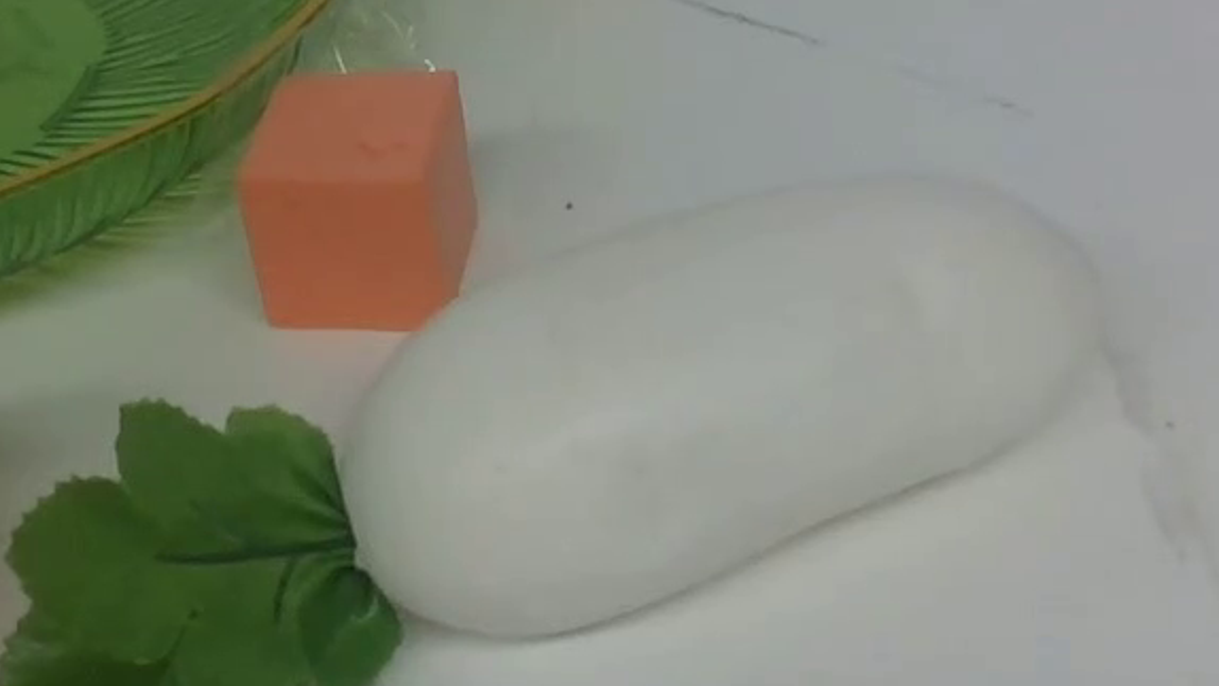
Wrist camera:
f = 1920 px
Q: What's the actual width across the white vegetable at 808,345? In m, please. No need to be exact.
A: 0.05 meters
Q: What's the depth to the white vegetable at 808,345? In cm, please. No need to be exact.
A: 29 centimeters
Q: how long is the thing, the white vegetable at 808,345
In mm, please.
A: 125 millimeters
